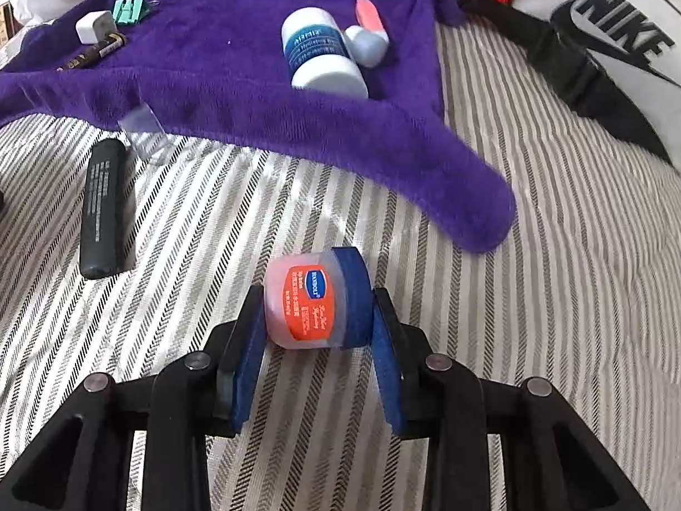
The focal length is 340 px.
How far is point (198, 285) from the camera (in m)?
0.130
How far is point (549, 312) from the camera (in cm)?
12.2
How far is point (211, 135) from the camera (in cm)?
16.8
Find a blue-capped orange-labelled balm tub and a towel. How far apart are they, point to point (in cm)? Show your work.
Blue-capped orange-labelled balm tub: at (318, 297), depth ≈ 10.7 cm
Towel: at (207, 64), depth ≈ 20.5 cm
Difference across the image ≈ 14.6 cm
Depth difference = 20.5 − 10.7 = 9.8 cm
Straight-line distance = √(difference across the image² + depth difference²) = √(14.6² + 9.8²) = 17.6 cm
